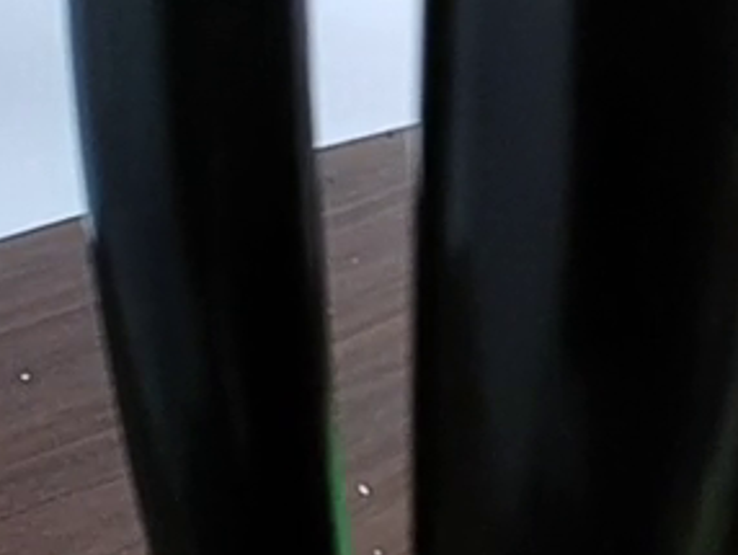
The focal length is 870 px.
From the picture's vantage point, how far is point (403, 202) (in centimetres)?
60.6

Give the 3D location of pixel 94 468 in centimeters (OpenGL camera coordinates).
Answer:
(-12.4, -8.5, -37.1)

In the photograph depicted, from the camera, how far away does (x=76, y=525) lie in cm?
34.2

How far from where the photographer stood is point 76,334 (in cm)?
44.9

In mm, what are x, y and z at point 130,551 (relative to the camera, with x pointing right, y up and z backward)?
(-99, -110, -334)

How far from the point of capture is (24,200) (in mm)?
525

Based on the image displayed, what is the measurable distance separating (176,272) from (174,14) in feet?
0.048

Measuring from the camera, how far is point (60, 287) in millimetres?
480

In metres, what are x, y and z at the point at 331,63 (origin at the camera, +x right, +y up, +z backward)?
(-0.030, 0.163, -0.649)

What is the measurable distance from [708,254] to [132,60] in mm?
33

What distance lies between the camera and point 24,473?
36.1 centimetres

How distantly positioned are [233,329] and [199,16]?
0.018 metres

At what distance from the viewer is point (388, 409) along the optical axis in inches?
16.70

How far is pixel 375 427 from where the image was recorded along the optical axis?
0.413m

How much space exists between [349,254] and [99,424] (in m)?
0.206

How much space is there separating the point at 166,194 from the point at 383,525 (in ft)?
1.089

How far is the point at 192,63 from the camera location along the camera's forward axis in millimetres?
46
